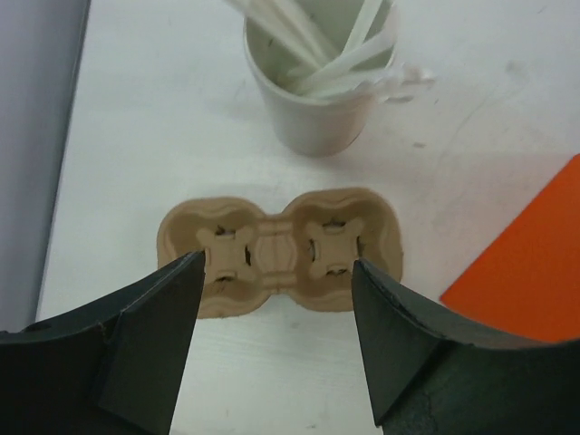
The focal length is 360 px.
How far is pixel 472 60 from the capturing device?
1.238ft

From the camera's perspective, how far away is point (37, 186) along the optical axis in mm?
415

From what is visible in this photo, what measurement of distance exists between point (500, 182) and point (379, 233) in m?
0.163

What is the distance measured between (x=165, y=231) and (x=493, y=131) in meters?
0.346

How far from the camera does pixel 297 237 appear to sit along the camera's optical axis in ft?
1.075

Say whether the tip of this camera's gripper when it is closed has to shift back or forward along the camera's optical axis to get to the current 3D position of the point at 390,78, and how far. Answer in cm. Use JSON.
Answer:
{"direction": "forward", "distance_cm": 2.3}

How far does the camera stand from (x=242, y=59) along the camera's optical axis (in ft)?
1.299

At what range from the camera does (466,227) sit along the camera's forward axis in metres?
0.369

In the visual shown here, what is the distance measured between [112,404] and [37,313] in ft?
1.370

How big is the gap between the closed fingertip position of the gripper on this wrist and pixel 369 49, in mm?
160

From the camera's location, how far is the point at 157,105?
0.400 metres

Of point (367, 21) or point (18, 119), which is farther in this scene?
point (18, 119)

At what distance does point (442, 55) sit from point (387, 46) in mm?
198

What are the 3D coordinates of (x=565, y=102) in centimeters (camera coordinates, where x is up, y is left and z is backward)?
(12.4, -29.0, -36.8)

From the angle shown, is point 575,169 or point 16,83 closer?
point 575,169

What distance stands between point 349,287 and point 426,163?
163 millimetres

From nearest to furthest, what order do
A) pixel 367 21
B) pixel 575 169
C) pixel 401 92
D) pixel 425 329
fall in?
pixel 425 329
pixel 401 92
pixel 367 21
pixel 575 169

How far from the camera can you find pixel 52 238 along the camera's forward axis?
0.403 meters

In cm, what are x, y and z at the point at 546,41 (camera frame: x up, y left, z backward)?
(19.1, -27.4, -37.3)

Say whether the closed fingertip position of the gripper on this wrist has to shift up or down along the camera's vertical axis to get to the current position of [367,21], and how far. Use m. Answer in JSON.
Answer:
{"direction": "up", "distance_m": 0.157}

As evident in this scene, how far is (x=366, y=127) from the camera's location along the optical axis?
15.06 inches

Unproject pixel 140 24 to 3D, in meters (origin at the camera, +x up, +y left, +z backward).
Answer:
(0.228, 0.171, -0.407)

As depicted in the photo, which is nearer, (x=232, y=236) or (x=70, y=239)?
(x=232, y=236)

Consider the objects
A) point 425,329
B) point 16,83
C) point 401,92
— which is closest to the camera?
point 425,329

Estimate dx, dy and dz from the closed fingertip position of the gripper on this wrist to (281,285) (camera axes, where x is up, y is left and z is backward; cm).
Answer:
(-4.0, 0.1, -16.7)

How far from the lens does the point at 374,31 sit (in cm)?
24.9
